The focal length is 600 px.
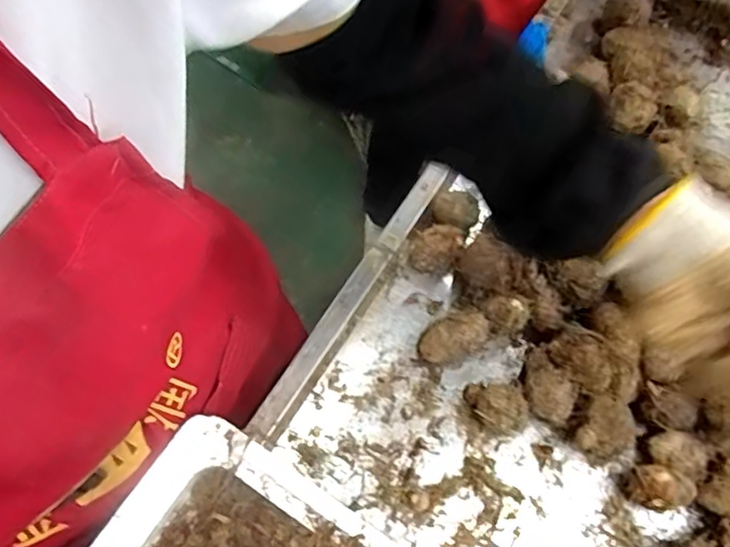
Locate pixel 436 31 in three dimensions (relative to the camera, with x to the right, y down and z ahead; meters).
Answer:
(0.039, -0.133, 0.331)

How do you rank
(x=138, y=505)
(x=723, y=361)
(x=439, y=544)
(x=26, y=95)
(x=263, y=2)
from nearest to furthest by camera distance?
(x=26, y=95) → (x=263, y=2) → (x=723, y=361) → (x=138, y=505) → (x=439, y=544)

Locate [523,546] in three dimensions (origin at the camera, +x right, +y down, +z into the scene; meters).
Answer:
(0.122, 0.211, 0.468)

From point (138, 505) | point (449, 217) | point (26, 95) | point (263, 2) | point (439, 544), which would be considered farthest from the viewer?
point (449, 217)

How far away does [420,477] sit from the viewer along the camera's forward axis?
48.5 cm

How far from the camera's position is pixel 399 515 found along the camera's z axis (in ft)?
1.555

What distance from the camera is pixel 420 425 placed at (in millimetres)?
501

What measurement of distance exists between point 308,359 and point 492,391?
151mm

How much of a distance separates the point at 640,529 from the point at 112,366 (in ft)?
1.360

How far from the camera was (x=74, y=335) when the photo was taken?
248 millimetres

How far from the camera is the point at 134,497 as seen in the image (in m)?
0.399

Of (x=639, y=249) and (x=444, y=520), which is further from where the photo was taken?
(x=444, y=520)

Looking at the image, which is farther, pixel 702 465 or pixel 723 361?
pixel 702 465

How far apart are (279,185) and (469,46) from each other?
1208 millimetres

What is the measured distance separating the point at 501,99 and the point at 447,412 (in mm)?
272

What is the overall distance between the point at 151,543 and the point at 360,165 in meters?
1.178

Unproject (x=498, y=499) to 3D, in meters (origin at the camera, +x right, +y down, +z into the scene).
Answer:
(0.106, 0.179, 0.480)

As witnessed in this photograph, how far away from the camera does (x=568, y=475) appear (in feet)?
1.603

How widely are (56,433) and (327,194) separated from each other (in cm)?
126.2

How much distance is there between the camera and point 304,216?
1491mm

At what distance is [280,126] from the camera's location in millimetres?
1518

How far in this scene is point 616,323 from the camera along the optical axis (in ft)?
1.636

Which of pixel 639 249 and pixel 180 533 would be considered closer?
pixel 639 249
